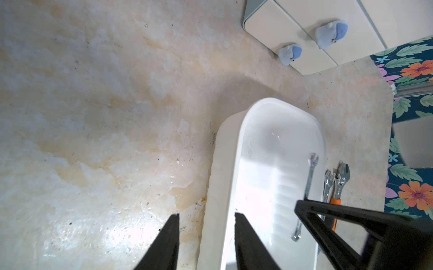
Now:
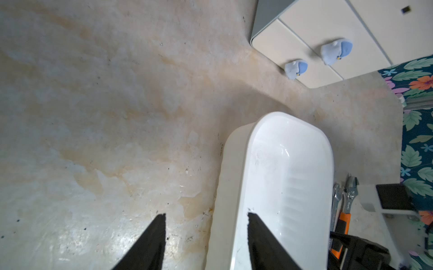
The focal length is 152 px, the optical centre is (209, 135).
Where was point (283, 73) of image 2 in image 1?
[277, 59]
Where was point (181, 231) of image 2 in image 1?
hidden
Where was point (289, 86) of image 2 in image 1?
[283, 72]
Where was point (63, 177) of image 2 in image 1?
[43, 171]
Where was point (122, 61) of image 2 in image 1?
[103, 43]
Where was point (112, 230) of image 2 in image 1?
[100, 224]
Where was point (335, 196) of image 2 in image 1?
[326, 182]
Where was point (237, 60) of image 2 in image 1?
[228, 45]
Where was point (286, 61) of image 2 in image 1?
[280, 46]
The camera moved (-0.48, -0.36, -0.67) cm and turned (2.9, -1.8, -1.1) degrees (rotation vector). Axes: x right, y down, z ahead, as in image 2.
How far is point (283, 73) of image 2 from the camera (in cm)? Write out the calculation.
In image 1: (277, 59)
Lens distortion: small, but non-square pixels can throw off triangulation
Depth by eye ≈ 27.3 cm
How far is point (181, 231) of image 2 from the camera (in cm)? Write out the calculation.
In image 1: hidden, so can't triangulate
Depth by eye ≈ 18.1 cm
